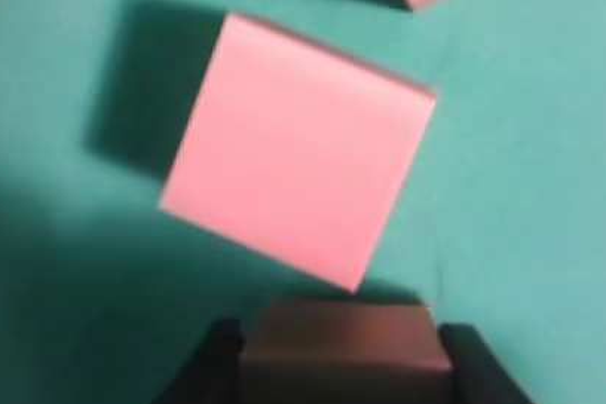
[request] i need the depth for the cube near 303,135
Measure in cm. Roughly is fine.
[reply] approx. 10 centimetres
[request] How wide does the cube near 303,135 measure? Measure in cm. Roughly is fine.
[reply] approx. 3 centimetres
